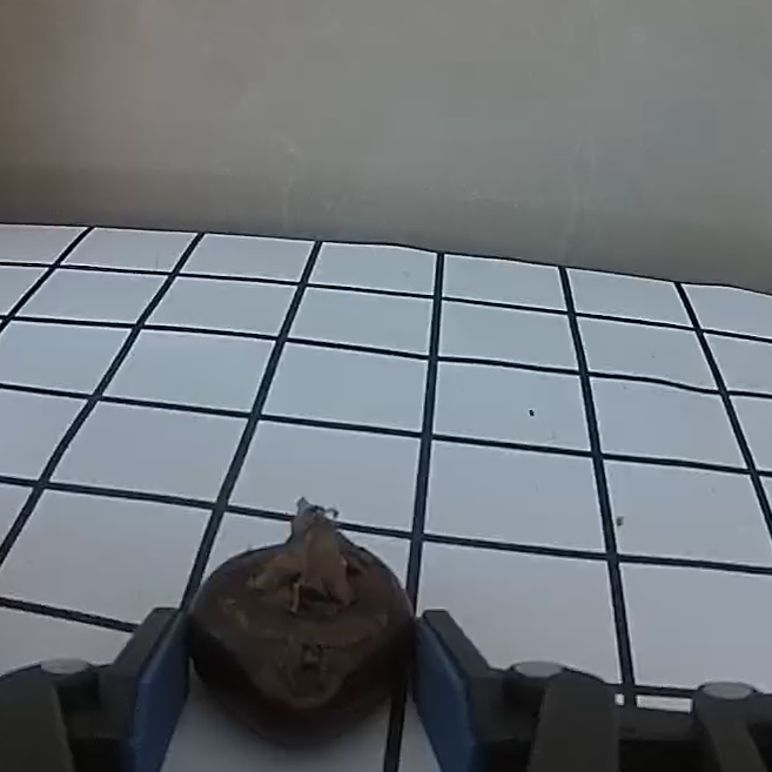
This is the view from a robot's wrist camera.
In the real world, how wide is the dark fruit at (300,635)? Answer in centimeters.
3.6
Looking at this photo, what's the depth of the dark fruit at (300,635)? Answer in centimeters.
13.6
